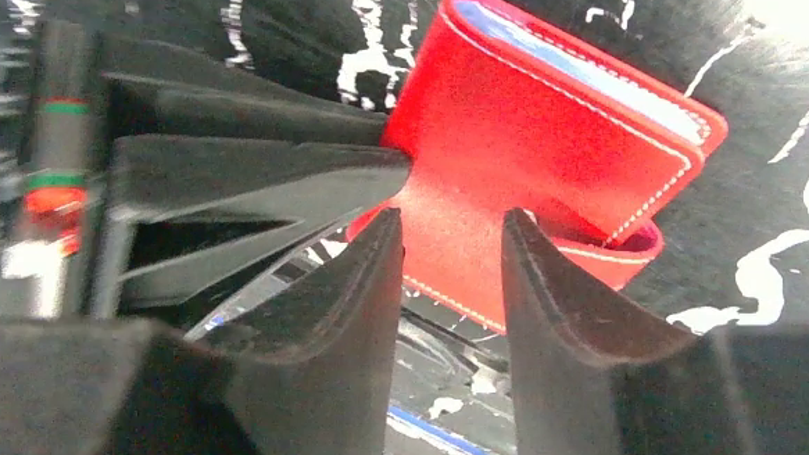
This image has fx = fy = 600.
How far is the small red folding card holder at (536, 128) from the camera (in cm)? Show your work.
Physical size ≈ 8.1 cm
Opposite edges: (394, 110), (660, 250)
Size in the image = sqrt((660 - 394)^2 + (250 - 110)^2) = 301 px
Distance from the camera = focal length * physical size / size in the image = 600 * 8.1 / 301 = 16.1 cm
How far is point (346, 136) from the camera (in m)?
0.179
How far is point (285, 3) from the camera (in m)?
0.173
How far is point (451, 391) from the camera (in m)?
0.293
